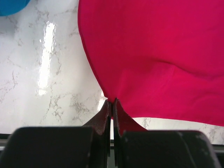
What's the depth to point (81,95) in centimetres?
27.0

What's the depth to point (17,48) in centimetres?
21.2

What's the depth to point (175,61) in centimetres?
28.5

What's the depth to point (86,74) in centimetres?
25.7

